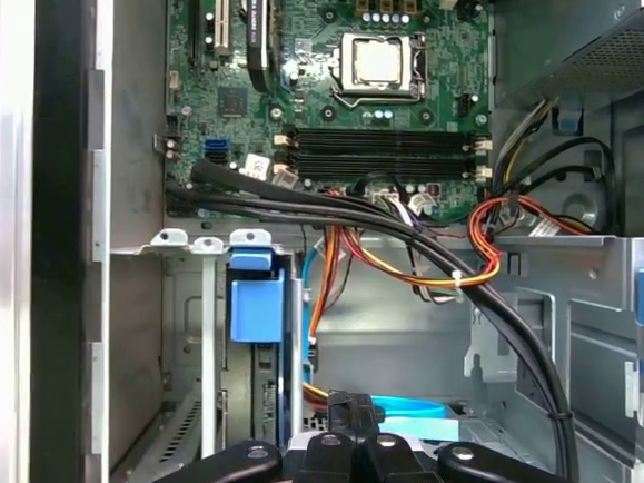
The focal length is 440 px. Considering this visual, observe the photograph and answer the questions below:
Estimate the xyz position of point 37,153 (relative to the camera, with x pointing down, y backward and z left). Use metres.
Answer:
(-0.034, -0.167, 0.109)

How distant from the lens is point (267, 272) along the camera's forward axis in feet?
0.633

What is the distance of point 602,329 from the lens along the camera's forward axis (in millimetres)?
213

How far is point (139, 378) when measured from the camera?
0.277 meters

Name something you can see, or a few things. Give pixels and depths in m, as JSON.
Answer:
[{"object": "disk", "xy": [259, 376], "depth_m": 0.193}]

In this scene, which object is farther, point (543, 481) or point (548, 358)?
point (548, 358)

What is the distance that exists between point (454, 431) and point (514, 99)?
0.263 m

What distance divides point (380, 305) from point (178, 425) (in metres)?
0.169

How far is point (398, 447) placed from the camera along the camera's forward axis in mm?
108

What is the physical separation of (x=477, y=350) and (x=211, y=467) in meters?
0.239

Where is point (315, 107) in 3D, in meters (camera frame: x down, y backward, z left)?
(-0.101, -0.331, 0.005)

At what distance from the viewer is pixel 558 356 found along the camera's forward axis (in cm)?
24.7

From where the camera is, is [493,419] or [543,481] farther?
[493,419]

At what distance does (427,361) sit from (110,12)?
1.017 feet

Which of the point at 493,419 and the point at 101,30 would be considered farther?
the point at 493,419

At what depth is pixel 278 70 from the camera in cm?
31.4

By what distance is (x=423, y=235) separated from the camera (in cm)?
27.1

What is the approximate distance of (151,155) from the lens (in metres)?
0.298
